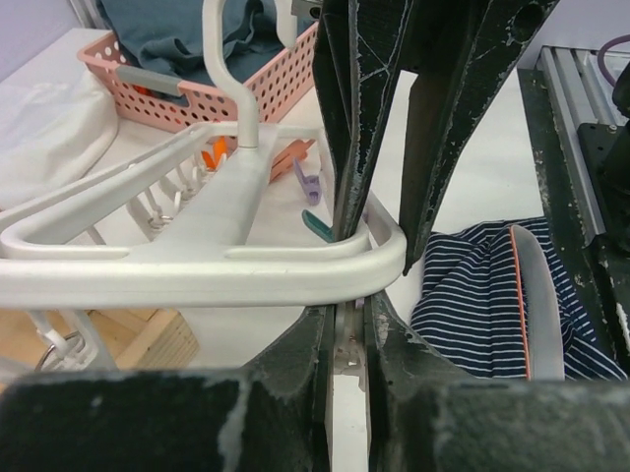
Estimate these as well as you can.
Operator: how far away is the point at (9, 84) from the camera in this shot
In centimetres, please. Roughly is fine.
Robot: It's roughly 61cm from the lens.
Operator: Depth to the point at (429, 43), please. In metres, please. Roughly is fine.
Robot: 0.15m or so.
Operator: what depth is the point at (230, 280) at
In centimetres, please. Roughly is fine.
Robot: Its depth is about 11cm.
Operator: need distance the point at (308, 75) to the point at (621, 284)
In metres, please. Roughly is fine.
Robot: About 0.42m apart.
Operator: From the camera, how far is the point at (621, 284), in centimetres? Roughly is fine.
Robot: It's roughly 34cm from the lens.
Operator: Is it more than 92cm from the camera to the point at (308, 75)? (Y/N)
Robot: N
